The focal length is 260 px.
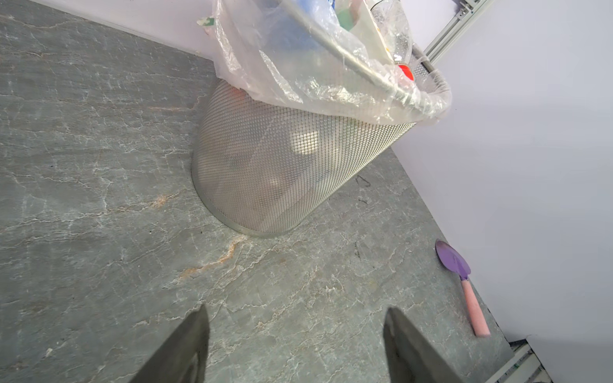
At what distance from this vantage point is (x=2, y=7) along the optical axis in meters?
0.359

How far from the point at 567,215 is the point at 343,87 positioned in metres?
0.703

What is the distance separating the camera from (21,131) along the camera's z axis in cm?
29.1

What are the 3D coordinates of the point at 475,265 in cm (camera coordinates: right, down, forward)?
(45.2, 18.3, 75.4)

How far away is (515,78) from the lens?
690mm

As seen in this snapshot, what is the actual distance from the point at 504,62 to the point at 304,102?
0.762 metres

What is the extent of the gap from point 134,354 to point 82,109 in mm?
312

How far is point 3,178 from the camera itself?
25.9 cm

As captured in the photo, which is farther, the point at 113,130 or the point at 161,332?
the point at 113,130

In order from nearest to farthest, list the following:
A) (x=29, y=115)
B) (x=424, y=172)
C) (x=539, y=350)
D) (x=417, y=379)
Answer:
1. (x=417, y=379)
2. (x=29, y=115)
3. (x=539, y=350)
4. (x=424, y=172)

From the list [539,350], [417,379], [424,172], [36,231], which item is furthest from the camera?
[424,172]

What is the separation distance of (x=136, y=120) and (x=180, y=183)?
12.2cm

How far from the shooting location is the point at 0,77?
0.308m

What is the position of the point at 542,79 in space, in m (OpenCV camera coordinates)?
(0.558, -0.251, 0.651)

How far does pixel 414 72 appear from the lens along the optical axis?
35.3 cm

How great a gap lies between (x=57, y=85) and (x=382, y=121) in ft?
1.461

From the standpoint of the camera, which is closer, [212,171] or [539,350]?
[212,171]

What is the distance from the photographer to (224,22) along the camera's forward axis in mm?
204

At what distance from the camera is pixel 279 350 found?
1.087 feet

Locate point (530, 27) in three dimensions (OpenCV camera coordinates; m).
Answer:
(0.550, -0.381, 0.668)

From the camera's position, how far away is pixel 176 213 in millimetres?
347

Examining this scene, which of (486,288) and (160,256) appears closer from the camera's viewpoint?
(160,256)

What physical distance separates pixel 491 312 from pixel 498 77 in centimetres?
57.4
